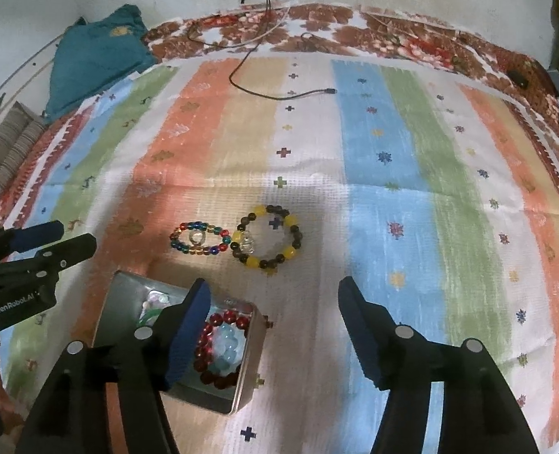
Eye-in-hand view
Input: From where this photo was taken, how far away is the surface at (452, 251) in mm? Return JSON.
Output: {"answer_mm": 250}
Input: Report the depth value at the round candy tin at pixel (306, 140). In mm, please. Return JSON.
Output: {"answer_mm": null}
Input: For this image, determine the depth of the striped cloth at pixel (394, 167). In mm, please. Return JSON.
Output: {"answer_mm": 311}
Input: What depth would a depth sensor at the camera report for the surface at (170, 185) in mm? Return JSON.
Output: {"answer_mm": 325}
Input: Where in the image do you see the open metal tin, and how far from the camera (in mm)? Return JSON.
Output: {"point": [124, 309], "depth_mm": 205}
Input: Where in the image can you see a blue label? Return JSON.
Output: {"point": null}
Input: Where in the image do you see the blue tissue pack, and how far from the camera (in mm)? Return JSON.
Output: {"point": null, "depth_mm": null}
